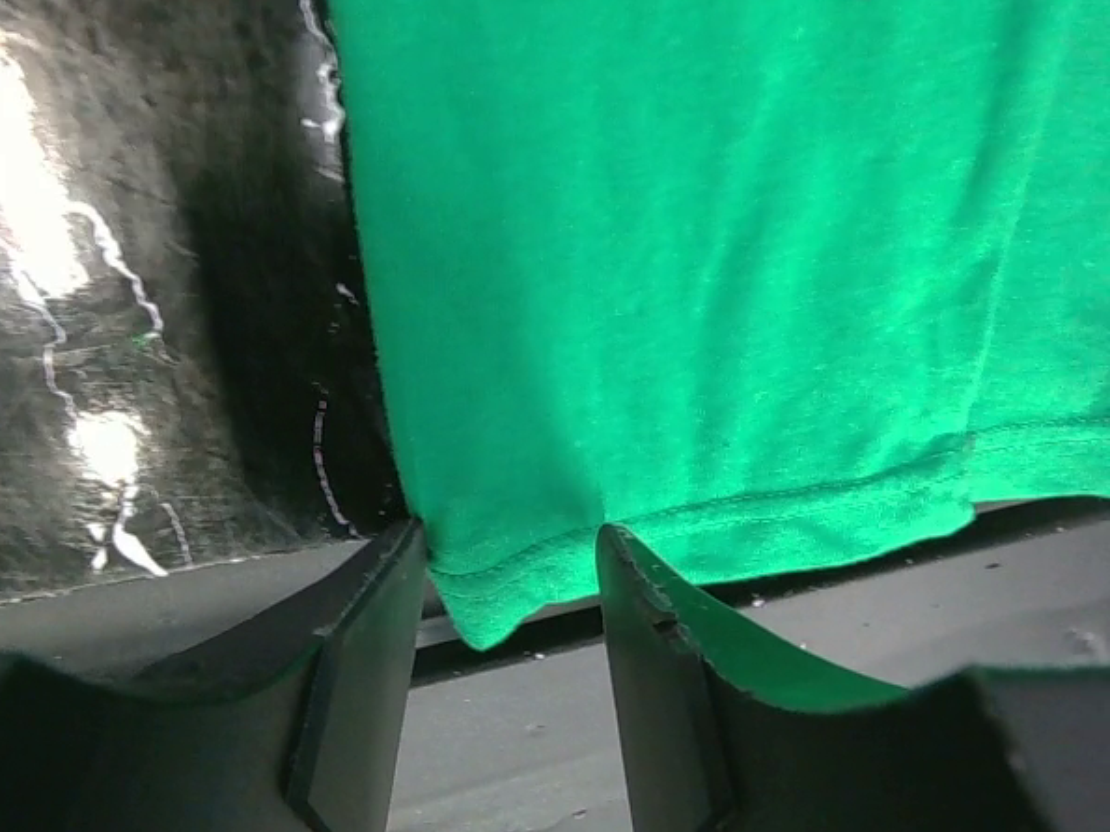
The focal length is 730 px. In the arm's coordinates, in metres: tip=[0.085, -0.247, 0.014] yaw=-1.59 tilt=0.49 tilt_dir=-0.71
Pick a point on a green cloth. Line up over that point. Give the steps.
Green cloth: pixel (739, 277)
Where the gripper would land: (506, 547)
Offset right in the picture ≈ 0.046 m
Offset up in the picture ≈ 0.053 m
Picture right, in the arm's axes = (cos(yaw), sin(yaw)) = (cos(-1.59), sin(-1.59)) = (-0.019, -1.000)
Picture up, in the arm's axes = (-sin(yaw), cos(yaw)) = (1.000, -0.019)
Move = offset right × picture right + offset up × picture up = 0.046 × (-0.019, -1.000) + 0.053 × (1.000, -0.019) = (0.052, -0.047) m
Goal = tip + move = (0.085, -0.247) + (0.052, -0.047) = (0.137, -0.294) m
Distance to move = √(0.052² + (-0.047)²) = 0.070 m
Lined up to begin with (within 0.02 m)? 0.070 ≥ 0.02, so no
